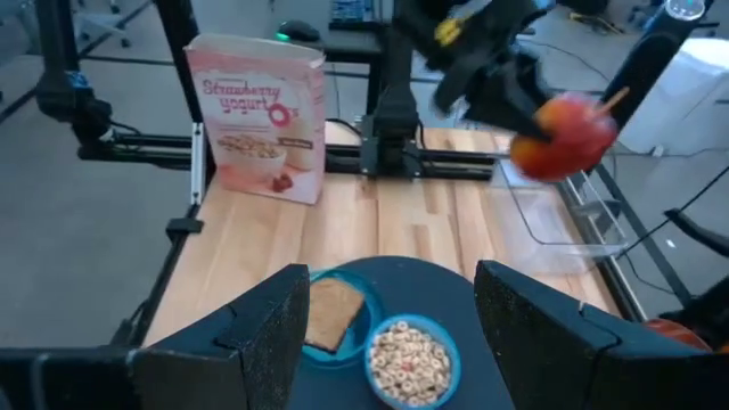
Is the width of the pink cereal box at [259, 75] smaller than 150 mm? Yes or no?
No
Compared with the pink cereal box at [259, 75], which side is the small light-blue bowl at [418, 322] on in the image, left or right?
Right
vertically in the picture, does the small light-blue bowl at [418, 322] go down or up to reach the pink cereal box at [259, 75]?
Up
